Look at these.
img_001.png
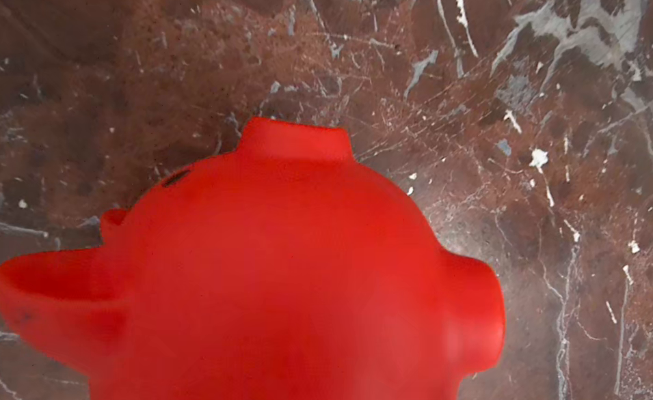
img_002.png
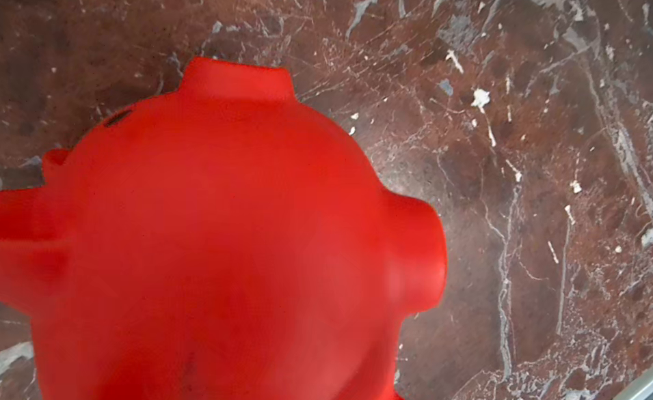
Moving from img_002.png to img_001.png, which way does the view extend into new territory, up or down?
up

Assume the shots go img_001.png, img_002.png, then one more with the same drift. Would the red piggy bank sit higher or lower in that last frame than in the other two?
higher

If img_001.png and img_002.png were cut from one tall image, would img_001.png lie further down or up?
up

